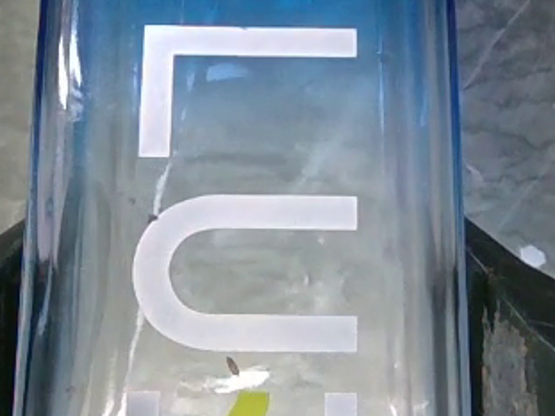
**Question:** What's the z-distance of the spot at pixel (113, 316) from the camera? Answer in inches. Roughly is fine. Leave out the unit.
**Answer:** 4

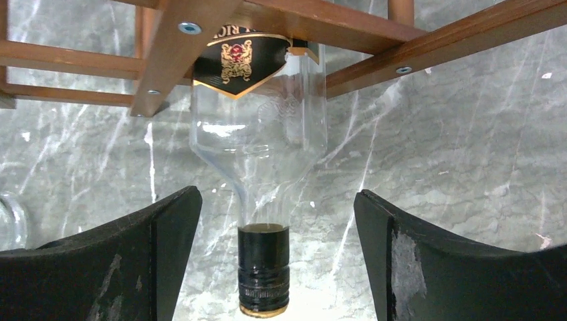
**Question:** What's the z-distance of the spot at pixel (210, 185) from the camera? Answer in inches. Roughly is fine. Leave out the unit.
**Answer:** 11

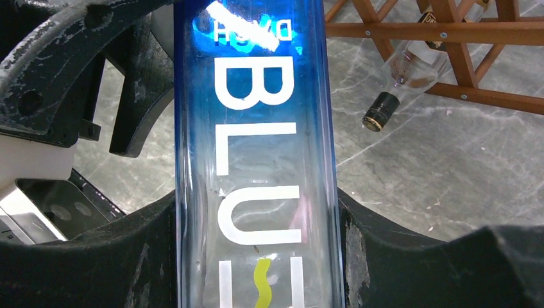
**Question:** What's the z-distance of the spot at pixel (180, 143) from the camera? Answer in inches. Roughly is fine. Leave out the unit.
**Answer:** 4

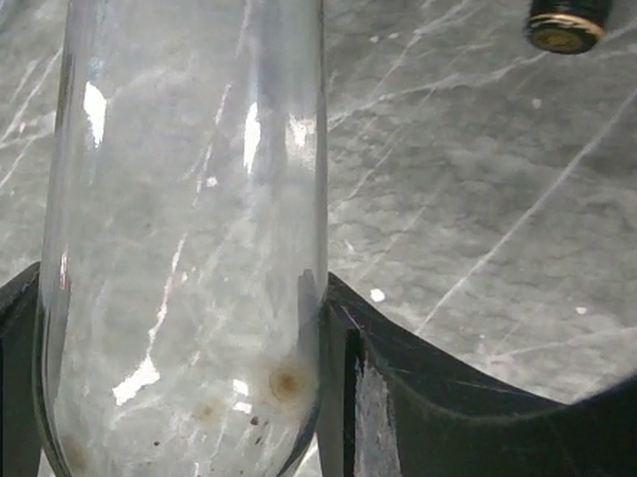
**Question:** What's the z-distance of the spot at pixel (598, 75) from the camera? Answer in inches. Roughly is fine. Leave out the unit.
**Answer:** 14

